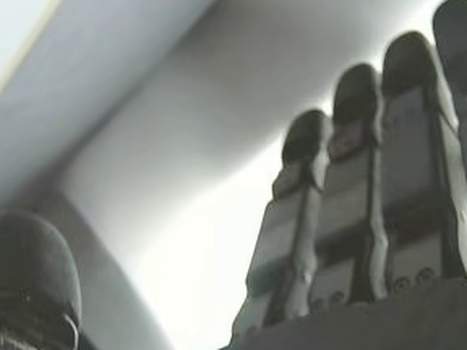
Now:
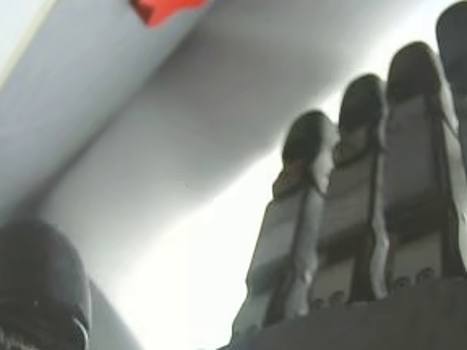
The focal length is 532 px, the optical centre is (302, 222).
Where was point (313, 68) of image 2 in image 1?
[342, 39]
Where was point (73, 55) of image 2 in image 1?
[104, 16]
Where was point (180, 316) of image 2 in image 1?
[200, 291]
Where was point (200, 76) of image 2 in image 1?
[227, 45]
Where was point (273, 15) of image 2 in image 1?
out of view
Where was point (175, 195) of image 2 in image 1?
[198, 168]
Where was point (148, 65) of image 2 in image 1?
[175, 32]
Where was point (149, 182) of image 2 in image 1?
[172, 154]
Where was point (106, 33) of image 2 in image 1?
out of view
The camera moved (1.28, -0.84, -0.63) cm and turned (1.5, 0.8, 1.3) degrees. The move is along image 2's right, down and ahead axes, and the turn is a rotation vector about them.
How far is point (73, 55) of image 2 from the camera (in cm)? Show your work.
Same point in image 1: (104, 16)
Lens distortion: small
With the camera's turn undone = (104, 16) rotated by (-1.5, -0.8, -1.3) degrees = (93, 35)
Disparity in x = 93 - 73 = 20 px
Pixels from centre = 93 - 302 = -209 px
Depth = (focal length * move right - pixels from centre * move ahead) / disparity = (532 * 1.28 - (-209) * (-0.63)) / 20 = (680.96 - 131.67) / 20 = 549.29 / 20 = 27.5 cm
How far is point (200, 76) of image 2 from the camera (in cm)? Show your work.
Same point in image 1: (227, 45)
Lens distortion: small
With the camera's turn undone = (227, 45) rotated by (-1.5, -0.8, -1.3) degrees = (216, 62)
Disparity in x = 216 - 200 = 16 px
Pixels from centre = 216 - 302 = -86 px
Depth = (focal length * move right - pixels from centre * move ahead) / disparity = (532 * 1.28 - (-86) * (-0.63)) / 16 = (680.96 - 54.18) / 16 = 626.78 / 16 = 39.2 cm
